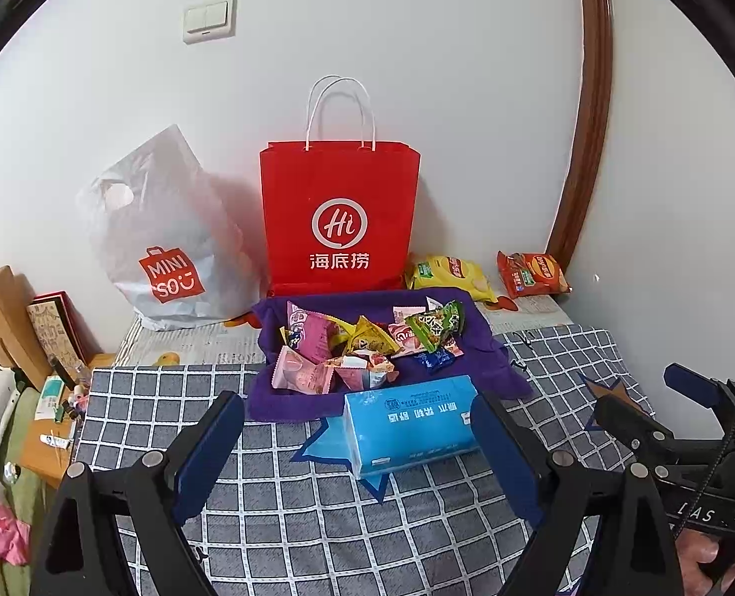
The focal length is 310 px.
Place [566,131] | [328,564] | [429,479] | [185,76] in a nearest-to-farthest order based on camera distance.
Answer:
1. [328,564]
2. [429,479]
3. [185,76]
4. [566,131]

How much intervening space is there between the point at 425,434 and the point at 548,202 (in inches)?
25.82

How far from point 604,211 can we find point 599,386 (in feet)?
1.382

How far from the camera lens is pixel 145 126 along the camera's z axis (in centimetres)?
36.2

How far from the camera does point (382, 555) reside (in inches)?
8.61

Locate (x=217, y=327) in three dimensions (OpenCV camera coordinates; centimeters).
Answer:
(-25.2, 4.9, 47.1)

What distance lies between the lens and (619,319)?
0.538 m

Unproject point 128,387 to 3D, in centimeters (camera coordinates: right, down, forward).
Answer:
(-33.9, 12.4, 32.4)

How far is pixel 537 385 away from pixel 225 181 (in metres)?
0.614

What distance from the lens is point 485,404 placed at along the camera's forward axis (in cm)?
10.1

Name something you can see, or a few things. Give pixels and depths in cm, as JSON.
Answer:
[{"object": "purple cloth", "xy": [486, 364], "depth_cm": 42.2}, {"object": "yellow chip bag", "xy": [449, 274], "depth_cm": 58.5}, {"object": "red paper bag", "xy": [340, 214], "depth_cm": 44.9}, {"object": "orange chip bag", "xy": [531, 274], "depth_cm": 63.1}, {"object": "blue tissue pack", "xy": [412, 423], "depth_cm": 29.5}, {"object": "white MINISO plastic bag", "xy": [163, 244], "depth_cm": 35.7}]

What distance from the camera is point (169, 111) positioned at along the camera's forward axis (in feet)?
1.192

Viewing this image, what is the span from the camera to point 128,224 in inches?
12.30

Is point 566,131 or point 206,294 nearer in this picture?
point 206,294

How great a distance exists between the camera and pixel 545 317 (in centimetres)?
57.0

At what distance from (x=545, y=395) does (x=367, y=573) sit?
34.5 cm

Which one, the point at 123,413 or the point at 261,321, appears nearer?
the point at 123,413

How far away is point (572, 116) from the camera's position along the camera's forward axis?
0.512 meters
